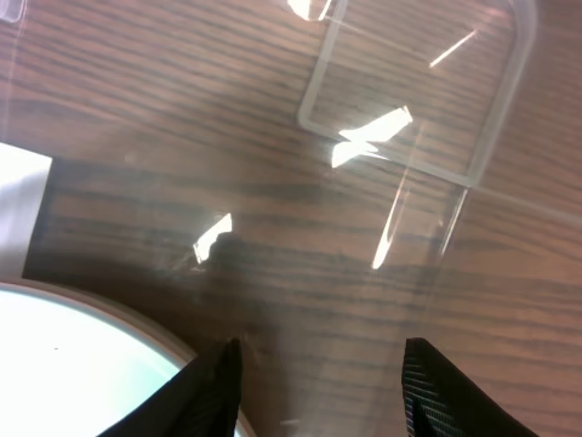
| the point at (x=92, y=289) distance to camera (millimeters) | 151 |
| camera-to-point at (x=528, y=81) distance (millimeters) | 143 |
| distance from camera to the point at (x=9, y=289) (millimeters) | 118 |
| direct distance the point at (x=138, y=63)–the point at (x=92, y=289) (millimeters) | 84 |
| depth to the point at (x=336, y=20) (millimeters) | 139 |
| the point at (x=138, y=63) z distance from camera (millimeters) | 140 |
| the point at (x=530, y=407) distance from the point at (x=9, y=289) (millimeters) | 197 |
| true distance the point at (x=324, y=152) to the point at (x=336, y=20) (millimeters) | 47 |
